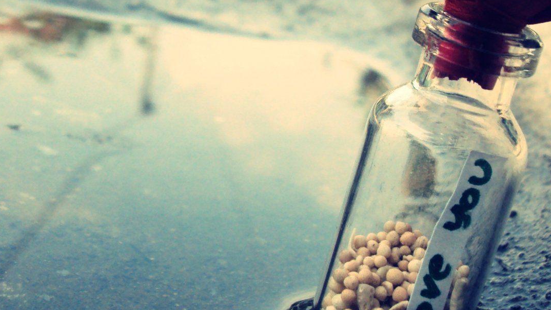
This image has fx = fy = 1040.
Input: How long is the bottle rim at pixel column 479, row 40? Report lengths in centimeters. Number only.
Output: 1.7
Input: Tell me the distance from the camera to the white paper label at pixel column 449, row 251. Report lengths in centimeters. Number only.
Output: 14.7
